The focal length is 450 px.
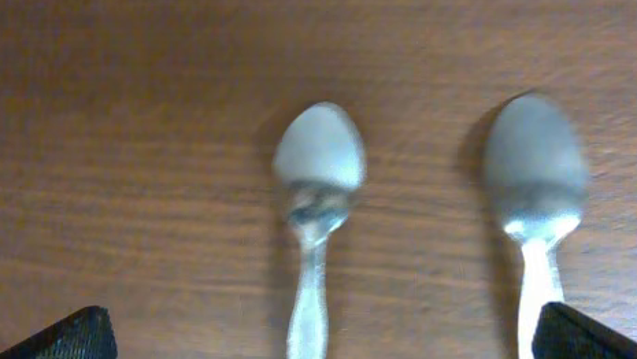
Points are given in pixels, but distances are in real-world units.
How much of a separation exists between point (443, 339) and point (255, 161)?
0.293 ft

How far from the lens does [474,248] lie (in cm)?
14.8

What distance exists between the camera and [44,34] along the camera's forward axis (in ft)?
0.542

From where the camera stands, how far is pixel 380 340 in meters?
0.156

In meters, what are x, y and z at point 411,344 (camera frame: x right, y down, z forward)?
(0.032, 0.057, 0.154)

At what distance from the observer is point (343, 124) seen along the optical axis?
147mm

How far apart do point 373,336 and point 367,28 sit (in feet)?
0.346

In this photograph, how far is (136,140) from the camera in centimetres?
16.3

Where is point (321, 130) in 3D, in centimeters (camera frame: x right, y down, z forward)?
(0.1, -1.6, 14.7)

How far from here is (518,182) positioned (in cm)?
13.1

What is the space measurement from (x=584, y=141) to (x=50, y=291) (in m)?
0.200

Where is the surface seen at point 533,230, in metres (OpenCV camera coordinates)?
(0.063, 0.015, 0.129)

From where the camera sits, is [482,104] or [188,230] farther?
[188,230]

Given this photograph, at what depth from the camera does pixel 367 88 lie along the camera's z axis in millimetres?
148

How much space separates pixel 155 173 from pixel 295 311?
0.071 metres

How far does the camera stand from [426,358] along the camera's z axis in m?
0.154

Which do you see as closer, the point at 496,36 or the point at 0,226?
the point at 496,36

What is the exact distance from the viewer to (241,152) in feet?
0.514

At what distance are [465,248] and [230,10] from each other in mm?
114

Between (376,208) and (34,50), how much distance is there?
13.9cm

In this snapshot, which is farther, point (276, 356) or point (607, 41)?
point (276, 356)
